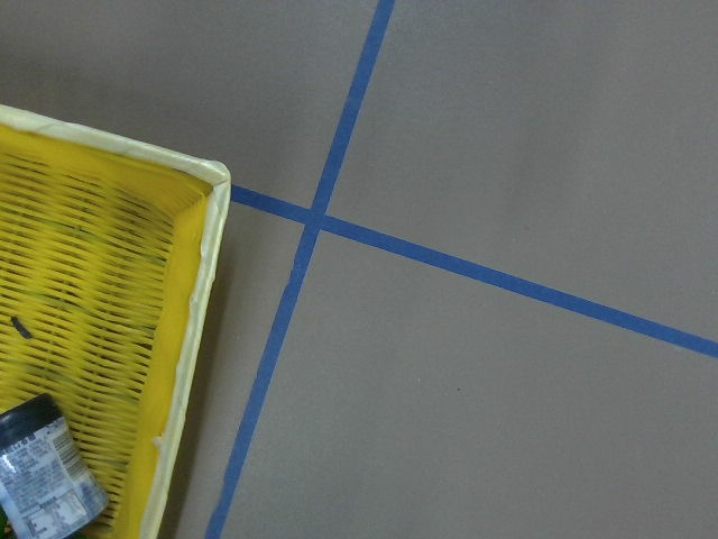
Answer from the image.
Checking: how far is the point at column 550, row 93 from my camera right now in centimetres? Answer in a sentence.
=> It's roughly 34.0 centimeters from the lens.
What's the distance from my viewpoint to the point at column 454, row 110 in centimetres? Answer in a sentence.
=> I'd say 33.7 centimeters.
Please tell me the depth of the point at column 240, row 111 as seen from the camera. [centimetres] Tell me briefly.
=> 32.8 centimeters.
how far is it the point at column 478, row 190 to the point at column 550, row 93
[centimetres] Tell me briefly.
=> Somewhere around 7.9 centimeters.
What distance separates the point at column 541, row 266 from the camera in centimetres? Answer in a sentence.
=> The camera is 34.8 centimeters from the point at column 541, row 266.
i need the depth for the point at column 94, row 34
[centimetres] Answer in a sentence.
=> I'd say 31.9 centimeters.
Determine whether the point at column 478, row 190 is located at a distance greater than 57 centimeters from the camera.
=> No
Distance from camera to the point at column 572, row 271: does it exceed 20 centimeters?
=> Yes
